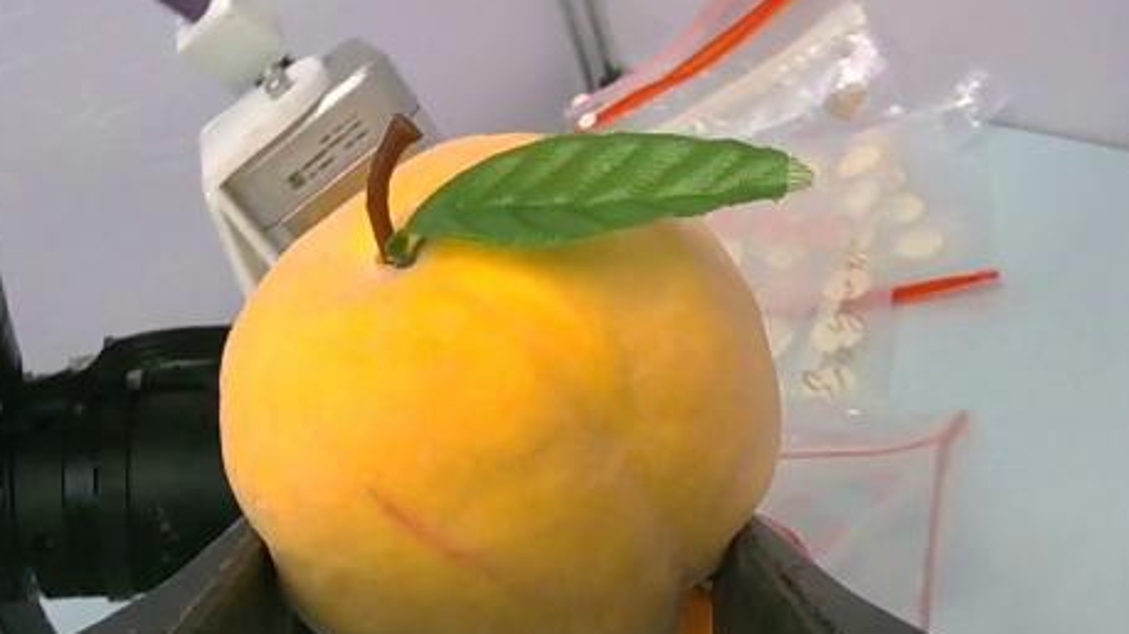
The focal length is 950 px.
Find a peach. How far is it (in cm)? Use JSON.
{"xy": [496, 415], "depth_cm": 11.3}
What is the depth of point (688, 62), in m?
0.78
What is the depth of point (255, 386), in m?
0.12
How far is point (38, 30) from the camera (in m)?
0.63
